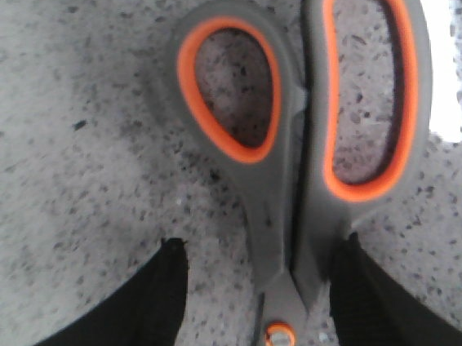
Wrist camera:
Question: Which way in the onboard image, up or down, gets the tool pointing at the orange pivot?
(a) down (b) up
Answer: a

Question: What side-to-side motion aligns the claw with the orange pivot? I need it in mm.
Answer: right by 7 mm

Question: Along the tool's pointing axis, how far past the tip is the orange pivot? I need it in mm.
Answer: 9 mm

